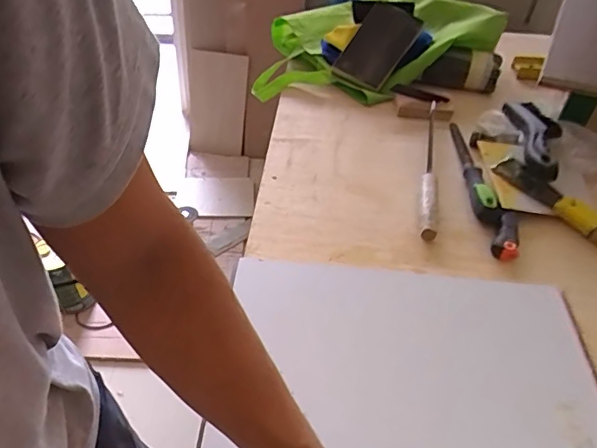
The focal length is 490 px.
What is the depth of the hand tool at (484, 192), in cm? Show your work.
Edges: (452, 122), (513, 259)
Actual size across the line of sight ≈ 20.8 cm
Size in pixels = √((513 − 452)² + (259 − 122)²) = 150 px
Depth = focal length × actual size / size in pixels = 490 × 20.8 / 150 = 67.9 cm
